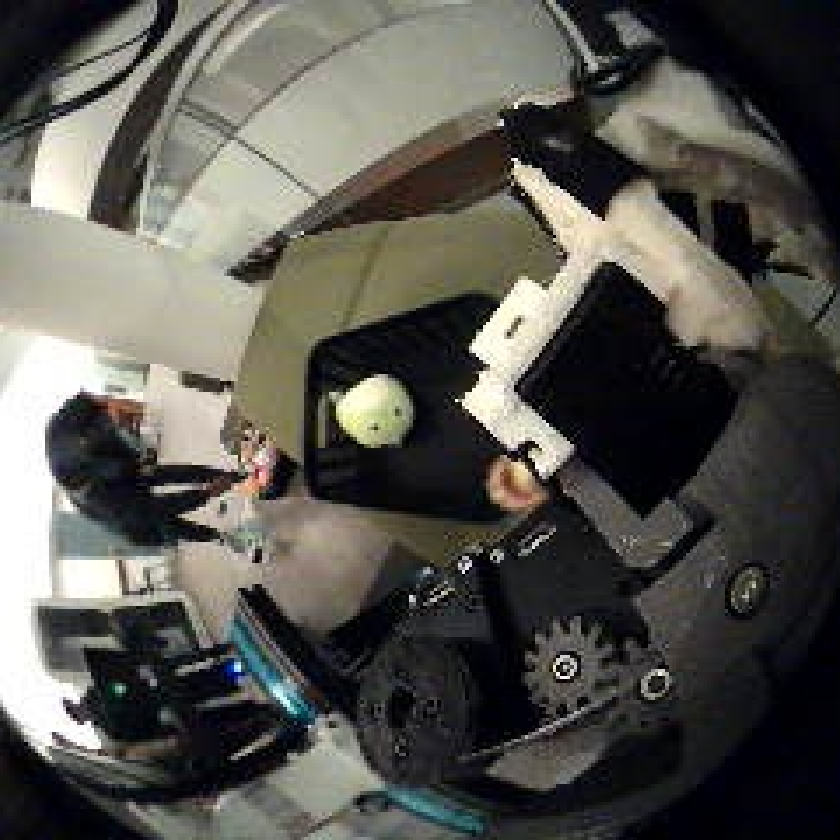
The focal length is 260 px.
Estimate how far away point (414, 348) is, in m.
0.50
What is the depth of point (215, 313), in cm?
110.3
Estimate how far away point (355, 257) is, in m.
0.70
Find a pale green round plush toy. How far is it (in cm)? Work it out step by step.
Position in the image: (376, 411)
Opposite edges: (360, 382), (391, 445)
Apparent span = √((391 − 360)² + (445 − 382)²) = 70 px
True span ≈ 11.9 cm
Distance = focal length × true span ÷ apparent span = 260 × 11.9 ÷ 70 = 44.2 cm
